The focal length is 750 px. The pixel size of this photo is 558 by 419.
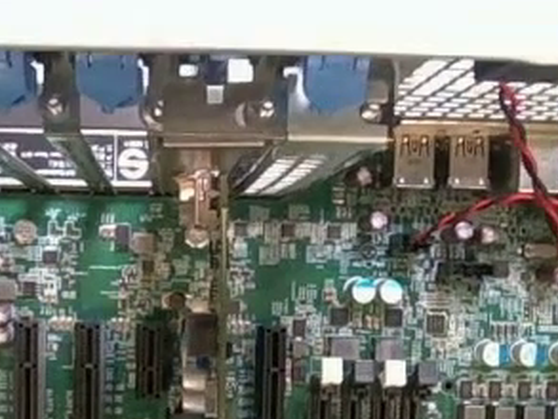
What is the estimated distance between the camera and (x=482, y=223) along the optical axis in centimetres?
26.8

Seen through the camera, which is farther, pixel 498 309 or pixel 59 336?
pixel 498 309

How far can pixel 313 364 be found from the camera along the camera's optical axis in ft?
0.846

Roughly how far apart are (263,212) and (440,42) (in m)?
0.153

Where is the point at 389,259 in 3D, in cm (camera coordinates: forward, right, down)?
(26.5, 3.7, 1.8)

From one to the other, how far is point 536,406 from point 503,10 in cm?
18.4

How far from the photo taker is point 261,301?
0.257 metres

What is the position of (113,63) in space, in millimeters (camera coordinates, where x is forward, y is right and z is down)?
(133, -29, -25)

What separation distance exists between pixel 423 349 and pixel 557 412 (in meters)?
0.049

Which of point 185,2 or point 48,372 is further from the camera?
point 48,372

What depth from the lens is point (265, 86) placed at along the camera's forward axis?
5.88 inches

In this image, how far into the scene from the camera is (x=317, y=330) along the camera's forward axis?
0.259 m

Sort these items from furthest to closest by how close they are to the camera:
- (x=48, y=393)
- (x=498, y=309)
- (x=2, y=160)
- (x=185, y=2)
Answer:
1. (x=498, y=309)
2. (x=48, y=393)
3. (x=2, y=160)
4. (x=185, y=2)

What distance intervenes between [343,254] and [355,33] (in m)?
0.159

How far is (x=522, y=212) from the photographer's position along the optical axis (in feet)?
0.897

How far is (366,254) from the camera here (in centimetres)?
26.4

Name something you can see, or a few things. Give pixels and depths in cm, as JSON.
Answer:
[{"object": "motherboard", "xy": [412, 319], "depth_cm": 26.5}, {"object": "gpu", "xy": [204, 338], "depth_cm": 19.3}]

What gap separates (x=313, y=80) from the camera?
5.51 inches
